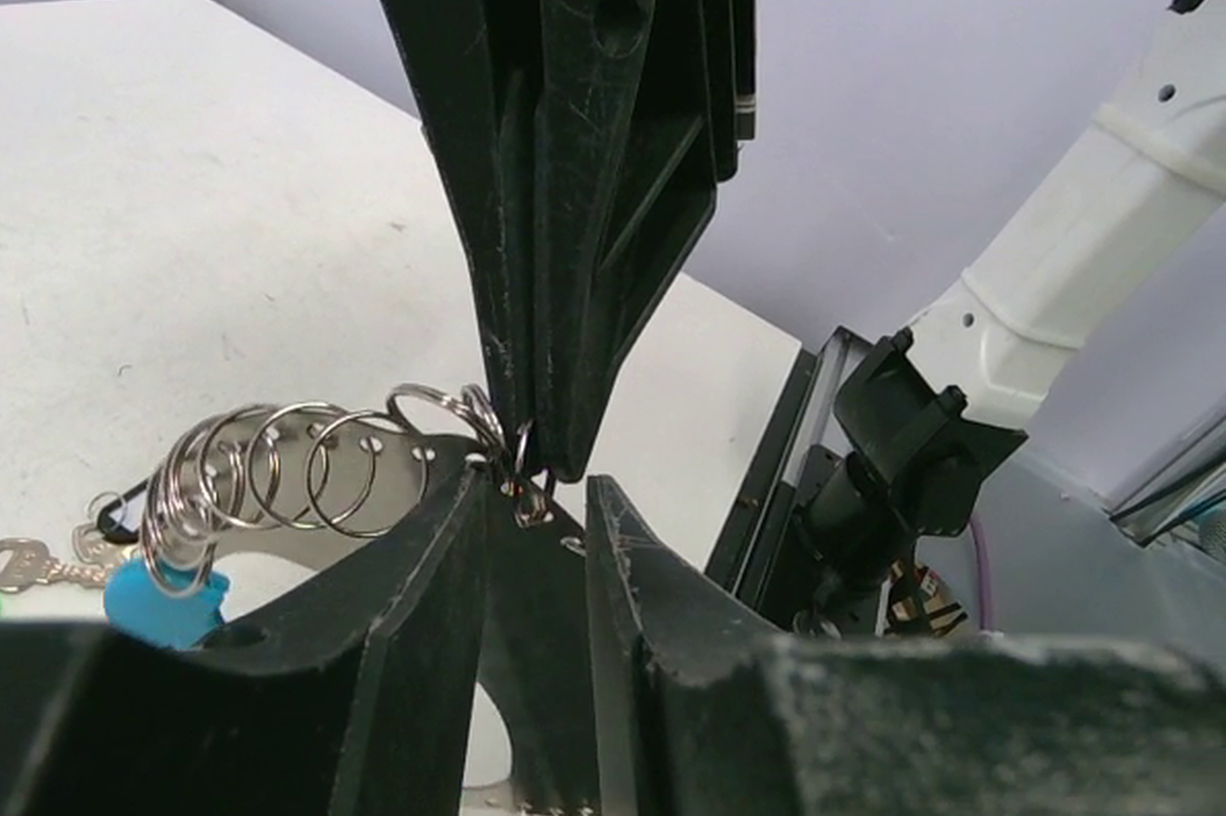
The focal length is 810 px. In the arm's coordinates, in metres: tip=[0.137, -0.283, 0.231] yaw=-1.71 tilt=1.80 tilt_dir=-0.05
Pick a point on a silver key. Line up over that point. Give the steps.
Silver key: pixel (15, 565)
Spot straight below the gripper: below the picture
Offset right in the picture ≈ -0.150 m
Offset up in the picture ≈ 0.105 m
Picture right, in the arm's axes = (cos(yaw), sin(yaw)) = (cos(-1.71), sin(-1.71)) = (-0.139, -0.990)
Picture up, in the arm's axes = (-sin(yaw), cos(yaw)) = (0.990, -0.139)
Move = offset right × picture right + offset up × picture up = -0.150 × (-0.139, -0.990) + 0.105 × (0.990, -0.139) = (0.125, 0.134) m
New position = tip + move = (0.137, -0.283) + (0.125, 0.134) = (0.262, -0.149) m
Distance to move = √(0.125² + 0.134²) = 0.183 m
Lined up already (within 0.02 m)? 0.183 ≥ 0.02, so no
